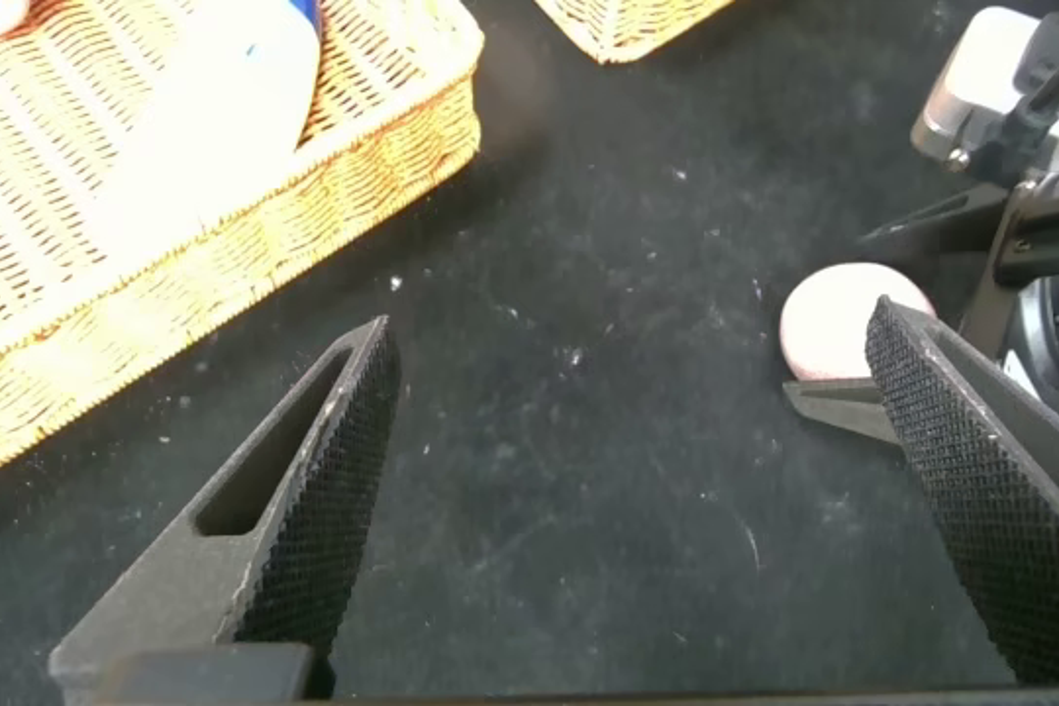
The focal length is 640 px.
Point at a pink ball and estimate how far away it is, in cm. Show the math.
Location: (832, 302)
Endpoints: (791, 368), (897, 272)
Span in pixels = √((897 - 791)² + (368 - 272)²) = 143 px
True span ≈ 6.6 cm
Distance = focal length × true span / span in pixels = 640 × 6.6 / 143 = 29.5 cm
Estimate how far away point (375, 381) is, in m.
0.103
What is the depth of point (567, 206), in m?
0.325
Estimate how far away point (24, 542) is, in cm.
24.5
